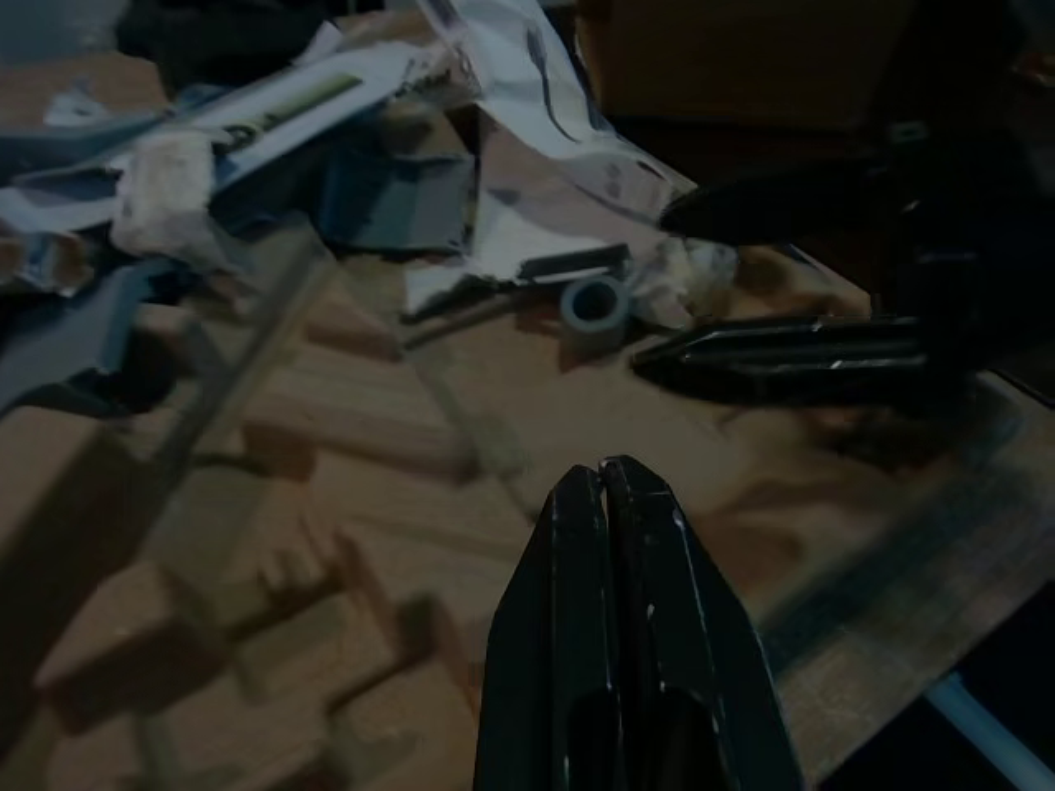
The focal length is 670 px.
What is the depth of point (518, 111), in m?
0.315
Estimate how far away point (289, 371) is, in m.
0.233
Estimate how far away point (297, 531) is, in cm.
21.4
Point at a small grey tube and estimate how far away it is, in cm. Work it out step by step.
Location: (595, 304)
Opposite edges: (595, 277), (595, 355)
Apparent size = 355 - 277 = 78 px
Physical size ~ 3.2 cm
Distance = focal length * physical size / apparent size = 670 * 3.2 / 78 = 27.5 cm
